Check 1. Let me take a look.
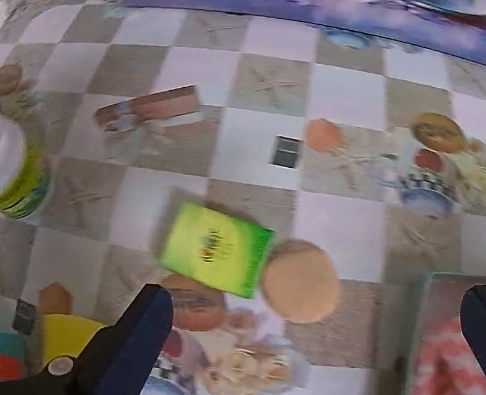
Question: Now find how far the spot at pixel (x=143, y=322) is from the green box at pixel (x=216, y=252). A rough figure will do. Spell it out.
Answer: One hundred thirty-seven millimetres.

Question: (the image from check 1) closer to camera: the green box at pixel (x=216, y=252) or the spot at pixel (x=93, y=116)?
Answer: The green box at pixel (x=216, y=252).

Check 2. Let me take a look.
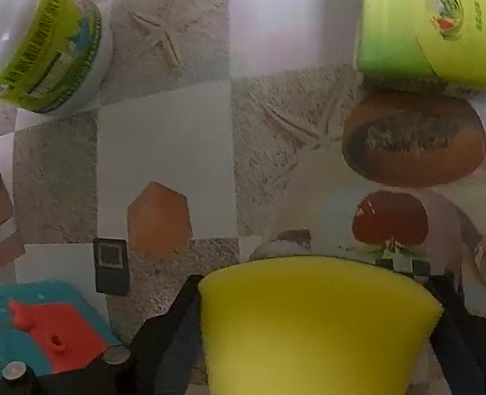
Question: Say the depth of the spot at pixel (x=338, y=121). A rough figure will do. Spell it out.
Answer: One hundred twenty-eight millimetres.

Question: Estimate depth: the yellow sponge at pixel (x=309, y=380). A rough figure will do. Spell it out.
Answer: Ninety millimetres.

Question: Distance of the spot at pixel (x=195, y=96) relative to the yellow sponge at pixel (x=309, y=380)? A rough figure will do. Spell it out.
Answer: One hundred twelve millimetres.

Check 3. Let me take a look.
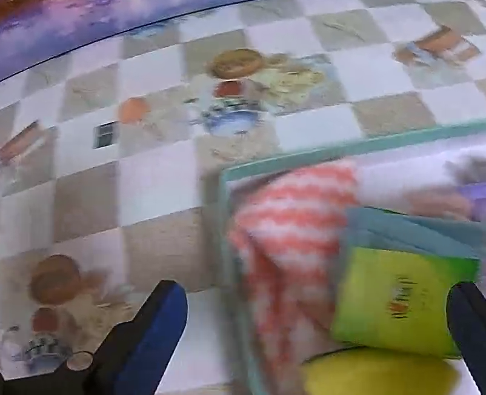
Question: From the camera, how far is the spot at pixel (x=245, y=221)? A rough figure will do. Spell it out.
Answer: Two hundred twelve millimetres.

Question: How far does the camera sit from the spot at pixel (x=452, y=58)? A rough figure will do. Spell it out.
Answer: Three hundred six millimetres.

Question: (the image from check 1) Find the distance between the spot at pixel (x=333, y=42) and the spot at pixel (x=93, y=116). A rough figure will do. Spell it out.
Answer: Two hundred twenty-eight millimetres.

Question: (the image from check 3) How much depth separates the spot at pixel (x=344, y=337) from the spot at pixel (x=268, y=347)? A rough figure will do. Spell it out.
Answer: Forty-six millimetres.

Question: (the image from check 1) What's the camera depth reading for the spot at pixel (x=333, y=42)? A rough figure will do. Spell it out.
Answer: Three hundred twenty-two millimetres.

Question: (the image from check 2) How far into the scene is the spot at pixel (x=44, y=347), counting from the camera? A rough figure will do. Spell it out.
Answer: One hundred nine millimetres.

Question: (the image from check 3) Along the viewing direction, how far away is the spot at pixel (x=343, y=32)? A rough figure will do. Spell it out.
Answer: Three hundred thirty-three millimetres.

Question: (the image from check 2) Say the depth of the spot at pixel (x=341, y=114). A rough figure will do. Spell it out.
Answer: One hundred twenty-eight millimetres.

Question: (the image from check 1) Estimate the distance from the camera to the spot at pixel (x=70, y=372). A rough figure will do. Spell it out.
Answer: Seventy-three millimetres.

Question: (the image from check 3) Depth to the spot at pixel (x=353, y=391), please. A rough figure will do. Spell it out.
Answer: One hundred forty-five millimetres.

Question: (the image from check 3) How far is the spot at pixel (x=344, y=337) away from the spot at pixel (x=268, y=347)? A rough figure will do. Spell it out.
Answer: Sixty-one millimetres.

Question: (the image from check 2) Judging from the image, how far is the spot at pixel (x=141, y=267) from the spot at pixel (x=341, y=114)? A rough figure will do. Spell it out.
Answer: One hundred one millimetres.

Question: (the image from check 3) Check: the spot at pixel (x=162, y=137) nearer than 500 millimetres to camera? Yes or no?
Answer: Yes.

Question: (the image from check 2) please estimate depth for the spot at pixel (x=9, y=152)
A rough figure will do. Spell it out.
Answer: One hundred eighty-two millimetres.

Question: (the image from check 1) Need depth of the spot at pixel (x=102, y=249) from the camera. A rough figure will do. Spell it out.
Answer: Two hundred fifty-nine millimetres.

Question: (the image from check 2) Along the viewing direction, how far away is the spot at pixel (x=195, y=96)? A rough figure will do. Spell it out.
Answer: One hundred forty-seven millimetres.

